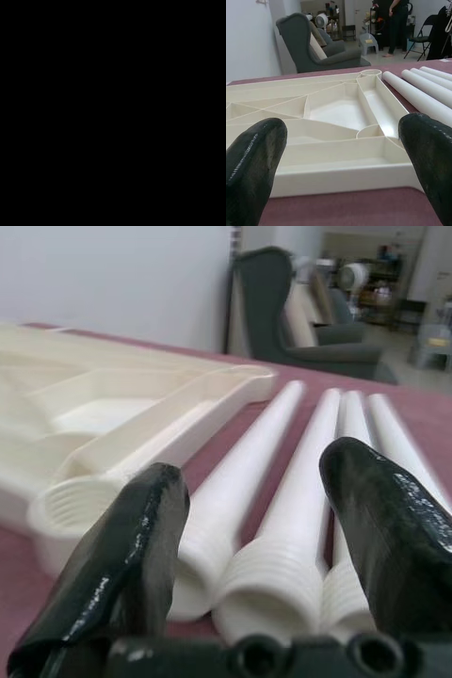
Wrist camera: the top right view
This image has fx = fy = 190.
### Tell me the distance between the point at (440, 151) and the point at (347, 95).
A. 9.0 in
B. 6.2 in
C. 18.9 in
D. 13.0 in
D

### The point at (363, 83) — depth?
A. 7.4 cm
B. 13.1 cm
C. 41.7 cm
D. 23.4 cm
C

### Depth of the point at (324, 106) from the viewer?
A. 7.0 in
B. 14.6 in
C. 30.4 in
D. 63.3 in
B

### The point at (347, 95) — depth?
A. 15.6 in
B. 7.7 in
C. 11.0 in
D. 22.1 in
A

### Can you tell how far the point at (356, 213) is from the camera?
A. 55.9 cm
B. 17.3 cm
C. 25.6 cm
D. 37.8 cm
B

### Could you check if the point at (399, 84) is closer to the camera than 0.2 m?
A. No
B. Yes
A

